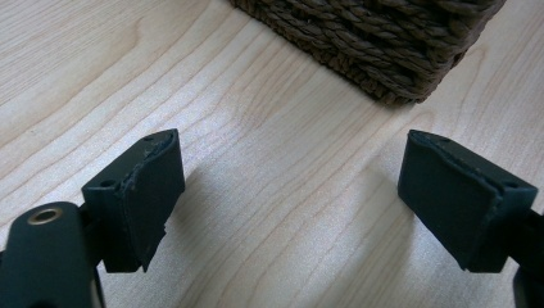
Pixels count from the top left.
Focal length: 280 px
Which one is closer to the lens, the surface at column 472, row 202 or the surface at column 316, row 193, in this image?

the surface at column 472, row 202

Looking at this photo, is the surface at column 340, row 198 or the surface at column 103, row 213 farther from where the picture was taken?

the surface at column 340, row 198

